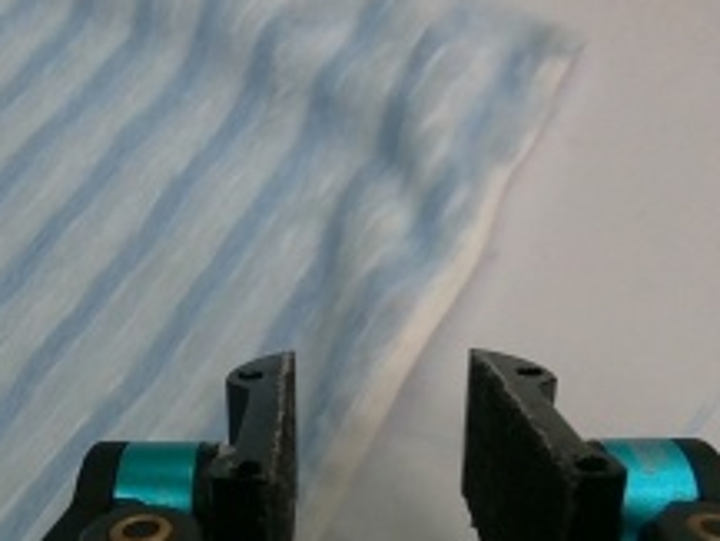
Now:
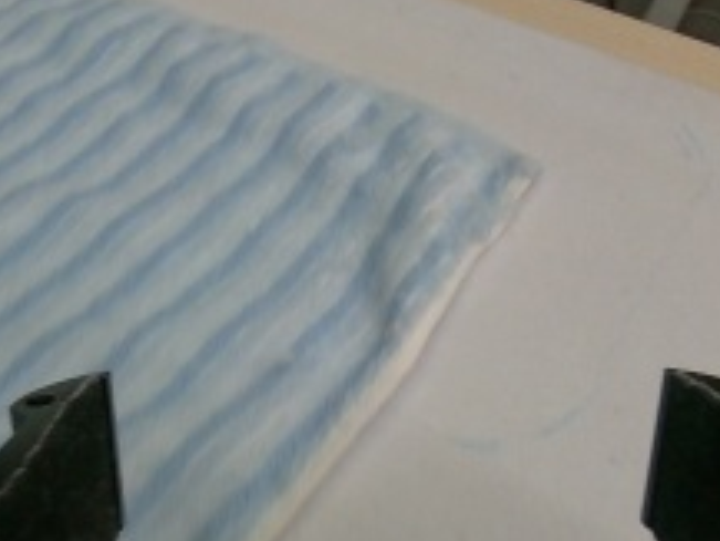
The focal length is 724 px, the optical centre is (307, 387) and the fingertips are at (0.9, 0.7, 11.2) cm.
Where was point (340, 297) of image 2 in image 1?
[310, 265]
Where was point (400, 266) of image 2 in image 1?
[396, 211]
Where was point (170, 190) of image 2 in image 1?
[62, 125]
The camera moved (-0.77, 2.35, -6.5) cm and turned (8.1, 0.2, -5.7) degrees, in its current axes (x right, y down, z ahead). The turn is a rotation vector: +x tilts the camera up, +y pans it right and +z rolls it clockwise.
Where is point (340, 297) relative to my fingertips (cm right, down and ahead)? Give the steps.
Match in image 1: (310, 265)
Lens distortion: small
With the camera's turn undone = (310, 265) rotated by (-8.1, -0.2, 5.7) degrees = (314, 369)
Shift in y = 369 − 297 = 72 px
Pixels from centre = 369 − 387 = -18 px
Depth = (focal length × move down − pixels from centre × move ahead) / shift = (724 × 2.35 − (-18) × (-6.5)) / 72 = (1701.4 − 117) / 72 = 1584.4 / 72 = 22.0 cm
Right of the camera = (x − centre x) × depth / focal length = (340 − 307) × 22.0 / 724 = 1.0 cm
Down from the camera = (y − centre y) × depth / focal length = (297 − 387) × 22.0 / 724 = -2.7 cm
From the fingertips = (right, down, depth) − fingertips = (1.0, -2.7, 22.0) − (0.9, 0.7, 11.2) = (0.1, -3.4, 10.8) cm
Is that point where the fingertips would close? no
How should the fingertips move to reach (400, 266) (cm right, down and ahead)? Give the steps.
Match in image 1: (396, 211)
Lens distortion: small
With the camera's turn undone = (396, 211) rotated by (-8.1, -0.2, 5.7) degrees = (403, 326)
Shift in y = 326 − 266 = 60 px
Pixels from centre = 326 − 387 = -61 px
Depth = (focal length × move down − pixels from centre × move ahead) / shift = (724 × 2.35 − (-61) × (-6.5)) / 60 = (1701.4 − 396.5) / 60 = 1304.9 / 60 = 21.7 cm
Right of the camera = (x − centre x) × depth / focal length = (400 − 307) × 21.7 / 724 = 2.8 cm
Down from the camera = (y − centre y) × depth / focal length = (266 − 387) × 21.7 / 724 = -3.6 cm
From the fingertips = (right, down, depth) − fingertips = (2.8, -3.6, 21.7) − (0.9, 0.7, 11.2) = (1.9, -4.3, 10.5) cm
Is that point where the fingertips would close? no
